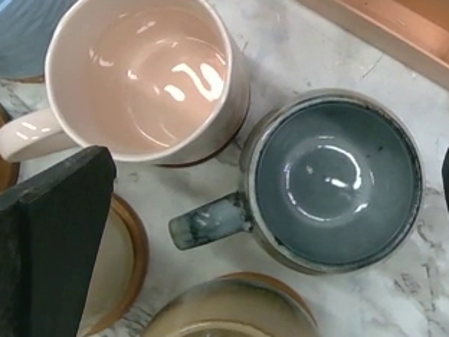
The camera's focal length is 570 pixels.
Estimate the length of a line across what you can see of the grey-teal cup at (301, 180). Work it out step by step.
True span ≈ 7.9 cm
Edge pixels: (286, 264), (319, 91)
Span in the image = √((319 - 286)² + (264 - 91)²) = 176 px
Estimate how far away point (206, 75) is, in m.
0.347
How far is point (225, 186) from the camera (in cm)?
34.7
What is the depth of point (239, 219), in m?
0.265
